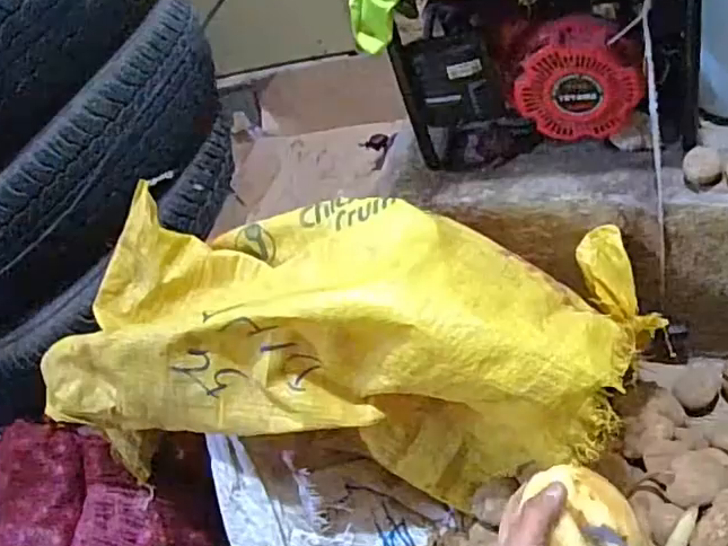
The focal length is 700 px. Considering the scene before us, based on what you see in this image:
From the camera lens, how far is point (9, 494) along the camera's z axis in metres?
1.12

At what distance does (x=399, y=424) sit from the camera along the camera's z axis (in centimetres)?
85.5

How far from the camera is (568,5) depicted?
0.76 m

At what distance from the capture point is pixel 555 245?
897 mm

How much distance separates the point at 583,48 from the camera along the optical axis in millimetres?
763

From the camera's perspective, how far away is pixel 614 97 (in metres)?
0.80

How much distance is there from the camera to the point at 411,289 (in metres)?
0.69

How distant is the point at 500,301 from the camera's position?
69.4 centimetres

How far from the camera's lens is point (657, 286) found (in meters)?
0.87
